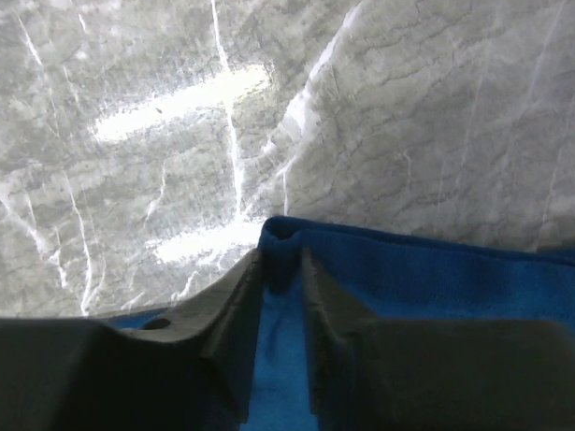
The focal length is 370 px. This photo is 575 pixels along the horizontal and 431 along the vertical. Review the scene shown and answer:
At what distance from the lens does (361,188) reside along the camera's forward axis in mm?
143

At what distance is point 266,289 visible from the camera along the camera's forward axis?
0.157m

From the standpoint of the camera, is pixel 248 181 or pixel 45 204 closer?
pixel 248 181

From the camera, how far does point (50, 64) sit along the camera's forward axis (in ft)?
0.468

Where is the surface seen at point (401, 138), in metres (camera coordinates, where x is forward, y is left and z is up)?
(0.133, -0.042, 0.028)

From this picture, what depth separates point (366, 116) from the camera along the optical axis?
5.19 inches

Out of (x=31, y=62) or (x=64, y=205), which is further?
(x=64, y=205)

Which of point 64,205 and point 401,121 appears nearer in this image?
point 401,121

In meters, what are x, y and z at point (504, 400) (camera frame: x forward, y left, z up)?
(0.029, -0.018, -0.015)

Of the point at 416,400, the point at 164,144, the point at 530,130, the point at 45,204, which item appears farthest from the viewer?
the point at 45,204

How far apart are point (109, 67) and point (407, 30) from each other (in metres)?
0.109

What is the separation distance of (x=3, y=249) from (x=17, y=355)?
19.2 cm

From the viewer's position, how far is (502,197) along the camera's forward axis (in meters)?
0.135

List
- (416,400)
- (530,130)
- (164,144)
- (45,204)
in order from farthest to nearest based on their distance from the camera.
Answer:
(45,204), (164,144), (530,130), (416,400)

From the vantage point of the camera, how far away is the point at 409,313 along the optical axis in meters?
0.147

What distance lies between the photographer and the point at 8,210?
0.571 feet

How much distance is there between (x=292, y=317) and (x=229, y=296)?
0.234 ft

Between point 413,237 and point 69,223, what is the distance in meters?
0.154

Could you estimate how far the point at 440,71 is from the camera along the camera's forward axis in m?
0.122

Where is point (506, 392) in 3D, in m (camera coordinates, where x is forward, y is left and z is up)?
(0.029, -0.018, -0.014)

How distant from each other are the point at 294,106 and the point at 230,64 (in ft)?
0.091

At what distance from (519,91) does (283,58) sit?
3.19 inches

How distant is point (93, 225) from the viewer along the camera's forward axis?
17.0 cm
